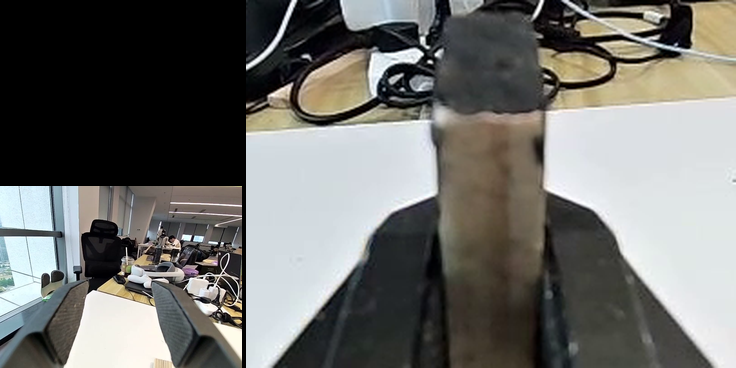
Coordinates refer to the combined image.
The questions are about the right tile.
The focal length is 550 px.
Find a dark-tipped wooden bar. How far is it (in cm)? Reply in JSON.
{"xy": [488, 157], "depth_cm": 6.3}
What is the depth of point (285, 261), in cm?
26.1
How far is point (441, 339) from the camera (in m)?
0.071
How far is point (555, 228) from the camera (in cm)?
7.8
